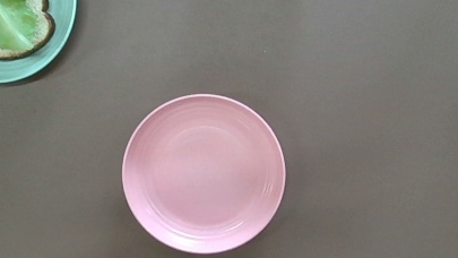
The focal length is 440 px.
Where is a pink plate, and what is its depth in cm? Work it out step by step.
Position in the image: (204, 173)
Opposite edges: (147, 116), (262, 231)
Apparent size = √((262 − 147)² + (231 − 116)²) = 163 px
Actual size ≈ 19.8 cm
Depth = focal length × actual size ÷ apparent size = 440 × 19.8 ÷ 163 = 53.4 cm
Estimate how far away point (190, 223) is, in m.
0.56
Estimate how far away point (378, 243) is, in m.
0.57
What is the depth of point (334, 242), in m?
0.57
